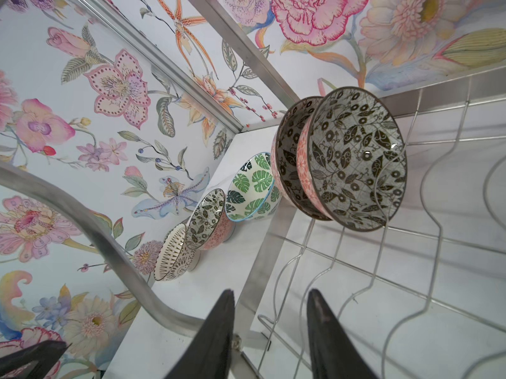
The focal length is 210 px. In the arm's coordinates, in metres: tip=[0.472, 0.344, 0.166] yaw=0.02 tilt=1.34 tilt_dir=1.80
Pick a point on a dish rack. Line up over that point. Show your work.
Dish rack: pixel (450, 291)
Spot straight below the gripper: (391, 352)
Error right in the image: about 0.059 m
Error up in the image: about 0.030 m
Image right, in the arm's axes = (cos(yaw), sin(yaw)) = (cos(0.02), sin(0.02)) = (1.000, 0.020)
Image up, in the arm's axes = (-sin(yaw), cos(yaw)) = (-0.020, 1.000)
Move = error right * image right + error up * image up = 0.059 * (1.000, 0.020) + 0.030 * (-0.020, 1.000) = (0.058, 0.031) m
New position = tip + move = (0.472, 0.344) + (0.058, 0.031) = (0.530, 0.375) m
Distance to move = sqrt(0.058^2 + 0.031^2) = 0.066 m
Already lined up (within 0.02 m)? 0.066 >= 0.02, so no
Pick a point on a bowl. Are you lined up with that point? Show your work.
Bowl: pixel (254, 194)
Spot straight below the gripper: (391, 352)
Error right in the image: about -0.156 m
Error up in the image: about 0.243 m
Image right, in the arm's axes = (cos(yaw), sin(yaw)) = (cos(0.02), sin(0.02)) = (1.000, 0.020)
Image up, in the arm's axes = (-sin(yaw), cos(yaw)) = (-0.020, 1.000)
Move = error right * image right + error up * image up = -0.156 * (1.000, 0.020) + 0.243 * (-0.020, 1.000) = (-0.161, 0.240) m
New position = tip + move = (0.472, 0.344) + (-0.161, 0.240) = (0.311, 0.584) m
Distance to move = sqrt((-0.161)^2 + 0.240^2) = 0.289 m
Lined up (within 0.02 m)? 0.289 >= 0.02, so no
